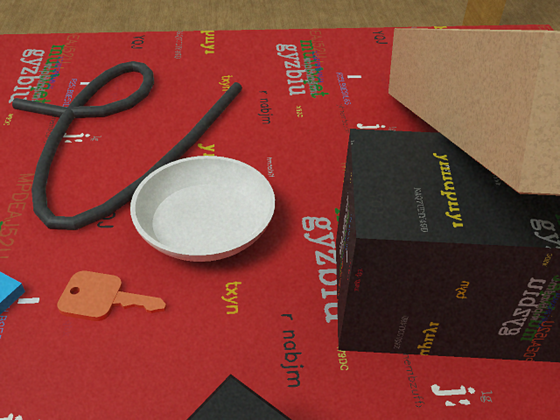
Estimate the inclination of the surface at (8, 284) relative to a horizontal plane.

0 degrees

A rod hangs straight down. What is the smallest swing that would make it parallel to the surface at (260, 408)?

90 degrees

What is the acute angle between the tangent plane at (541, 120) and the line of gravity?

27 degrees

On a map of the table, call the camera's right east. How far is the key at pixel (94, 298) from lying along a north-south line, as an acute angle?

81 degrees

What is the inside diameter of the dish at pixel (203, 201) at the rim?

6 cm

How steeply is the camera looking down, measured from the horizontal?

44 degrees

